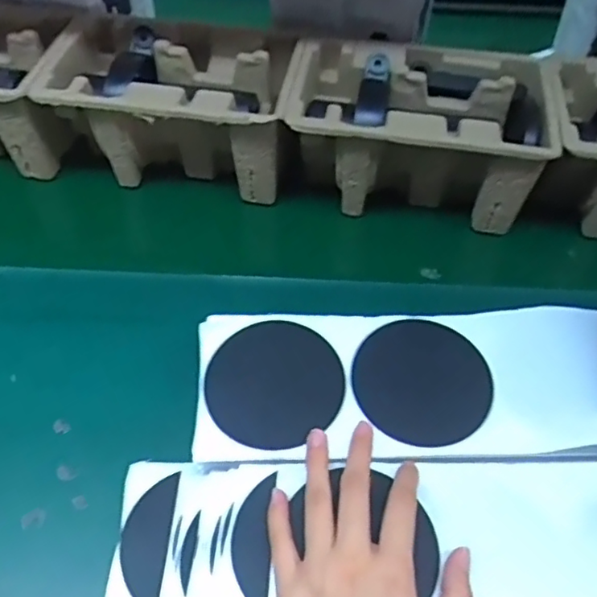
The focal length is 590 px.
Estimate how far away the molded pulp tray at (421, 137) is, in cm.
56.0
